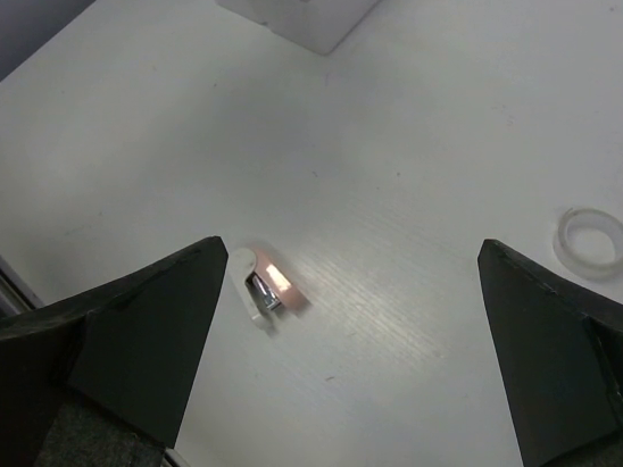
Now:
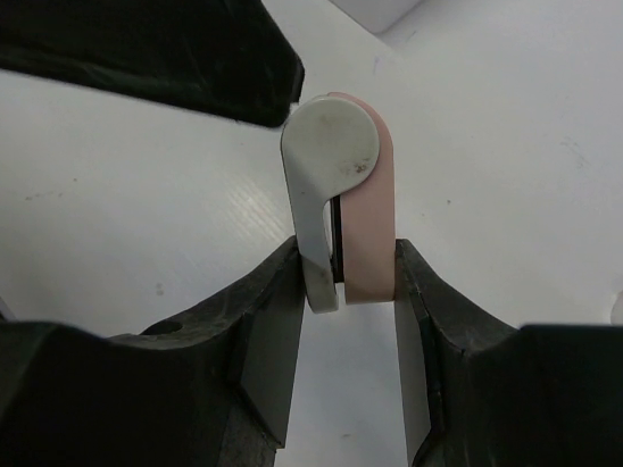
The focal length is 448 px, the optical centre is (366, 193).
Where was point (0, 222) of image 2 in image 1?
[49, 256]
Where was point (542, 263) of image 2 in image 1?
[486, 208]
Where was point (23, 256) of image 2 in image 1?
[67, 278]
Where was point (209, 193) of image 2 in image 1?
[204, 204]
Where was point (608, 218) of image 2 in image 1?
[541, 161]
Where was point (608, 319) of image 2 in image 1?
[551, 245]
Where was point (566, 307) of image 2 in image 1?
[512, 241]
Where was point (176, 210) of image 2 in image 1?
[179, 222]
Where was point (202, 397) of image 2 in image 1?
on the gripper
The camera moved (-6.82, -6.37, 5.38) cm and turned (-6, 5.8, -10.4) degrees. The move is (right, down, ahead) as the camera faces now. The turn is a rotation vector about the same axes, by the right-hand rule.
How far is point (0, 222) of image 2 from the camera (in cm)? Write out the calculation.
In image 1: (49, 256)
Lens distortion: too large to triangulate
Estimated depth ~ 33.5 cm
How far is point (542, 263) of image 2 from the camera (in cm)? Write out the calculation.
In image 1: (486, 208)
Lens distortion: small
Corrected for the turn = (486, 208) rotated by (6, -5.8, 10.4) degrees = (438, 178)
Shift in x = 438 - 542 = -104 px
Pixels from centre = 438 - 366 = 72 px
Depth = (focal length * move right - pixels from centre * move ahead) / shift = (448 * (-6.82) - 72 * 5.38) / (-104) = (-3055.36 - 387.36) / (-104) = -3442.72 / (-104) = 33.1 cm
